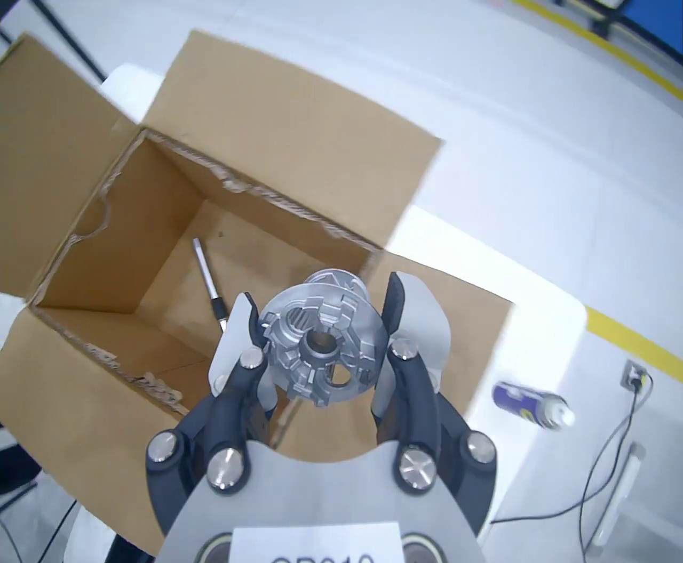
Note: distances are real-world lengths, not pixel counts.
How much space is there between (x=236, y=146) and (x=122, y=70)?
0.473m

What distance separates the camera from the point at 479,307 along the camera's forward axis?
0.711 ft

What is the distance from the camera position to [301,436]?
0.707 ft

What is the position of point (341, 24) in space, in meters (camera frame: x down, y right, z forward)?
(-1.295, 0.023, 1.211)

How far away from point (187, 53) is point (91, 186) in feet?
0.589

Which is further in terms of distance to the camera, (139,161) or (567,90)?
(567,90)

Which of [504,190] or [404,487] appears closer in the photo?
[404,487]

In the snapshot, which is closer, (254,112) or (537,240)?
(254,112)

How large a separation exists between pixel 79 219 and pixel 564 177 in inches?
62.31

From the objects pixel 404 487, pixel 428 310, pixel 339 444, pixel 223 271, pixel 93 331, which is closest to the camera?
pixel 404 487

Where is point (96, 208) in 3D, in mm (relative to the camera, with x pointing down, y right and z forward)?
(-83, -274, 279)

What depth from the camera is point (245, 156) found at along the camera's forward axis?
0.845 ft

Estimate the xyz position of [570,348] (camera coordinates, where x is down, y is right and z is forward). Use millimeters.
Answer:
(107, 370, 391)

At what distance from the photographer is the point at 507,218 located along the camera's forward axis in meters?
1.038

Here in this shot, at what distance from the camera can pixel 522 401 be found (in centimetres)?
32.9

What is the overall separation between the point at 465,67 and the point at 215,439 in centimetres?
169.0

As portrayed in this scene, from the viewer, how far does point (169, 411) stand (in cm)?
23.2

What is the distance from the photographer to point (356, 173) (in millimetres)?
251

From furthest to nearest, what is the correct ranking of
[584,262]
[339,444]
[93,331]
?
[584,262]
[93,331]
[339,444]

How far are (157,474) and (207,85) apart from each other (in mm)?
334

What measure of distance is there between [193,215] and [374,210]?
0.315 metres

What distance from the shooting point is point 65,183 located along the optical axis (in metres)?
0.251

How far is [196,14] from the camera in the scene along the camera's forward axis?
47.31 inches
